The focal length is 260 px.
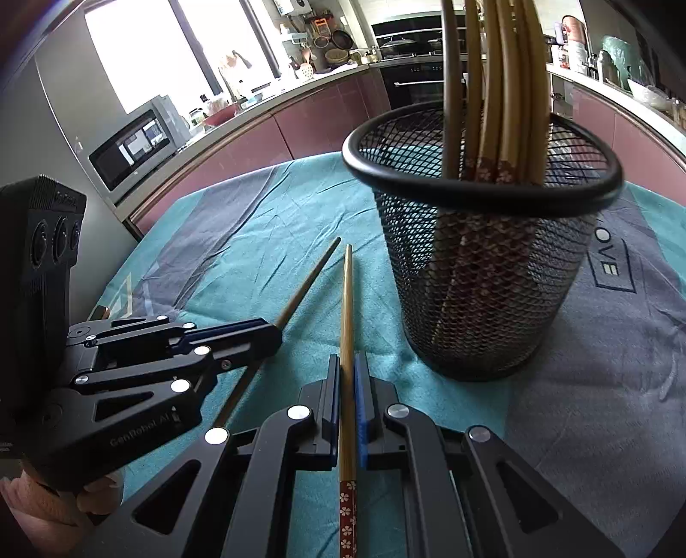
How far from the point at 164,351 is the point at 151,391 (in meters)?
0.059

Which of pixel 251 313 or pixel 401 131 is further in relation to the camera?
pixel 251 313

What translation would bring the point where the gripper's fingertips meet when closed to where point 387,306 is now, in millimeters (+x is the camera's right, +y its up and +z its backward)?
(23, 31, -18)

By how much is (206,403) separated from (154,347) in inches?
2.00

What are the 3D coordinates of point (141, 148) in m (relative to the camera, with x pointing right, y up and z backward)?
(-0.683, 0.499, -0.577)

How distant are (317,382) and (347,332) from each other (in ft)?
0.122

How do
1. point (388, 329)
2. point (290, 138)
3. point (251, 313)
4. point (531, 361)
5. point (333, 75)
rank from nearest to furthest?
1. point (531, 361)
2. point (388, 329)
3. point (251, 313)
4. point (290, 138)
5. point (333, 75)

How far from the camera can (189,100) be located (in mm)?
1027

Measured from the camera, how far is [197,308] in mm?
203

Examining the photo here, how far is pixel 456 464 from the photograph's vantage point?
2.42 inches

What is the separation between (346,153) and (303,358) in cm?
10.9

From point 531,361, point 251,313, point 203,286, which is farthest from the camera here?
point 203,286

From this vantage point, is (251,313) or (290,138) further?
(290,138)

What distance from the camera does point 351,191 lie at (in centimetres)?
23.7

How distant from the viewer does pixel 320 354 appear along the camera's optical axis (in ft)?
0.462

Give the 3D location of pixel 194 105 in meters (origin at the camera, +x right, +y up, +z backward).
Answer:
(-0.876, 1.113, -1.033)

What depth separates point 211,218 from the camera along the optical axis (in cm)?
31.3

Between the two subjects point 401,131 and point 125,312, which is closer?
point 401,131

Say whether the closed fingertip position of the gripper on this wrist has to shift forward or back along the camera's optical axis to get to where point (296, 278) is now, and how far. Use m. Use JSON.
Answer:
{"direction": "forward", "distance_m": 0.057}

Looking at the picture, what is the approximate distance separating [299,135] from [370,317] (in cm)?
120.4

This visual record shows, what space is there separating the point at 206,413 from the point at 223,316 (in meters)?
0.076

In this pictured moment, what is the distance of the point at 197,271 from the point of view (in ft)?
0.782

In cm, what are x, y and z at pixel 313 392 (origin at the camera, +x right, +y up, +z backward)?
(-1.2, -3.6, -9.4)

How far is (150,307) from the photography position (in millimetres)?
236

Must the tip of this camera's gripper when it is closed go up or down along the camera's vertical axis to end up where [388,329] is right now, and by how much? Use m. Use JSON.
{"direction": "up", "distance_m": 0.019}

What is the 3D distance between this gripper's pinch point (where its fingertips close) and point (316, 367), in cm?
1.8

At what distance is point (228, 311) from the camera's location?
0.187 m
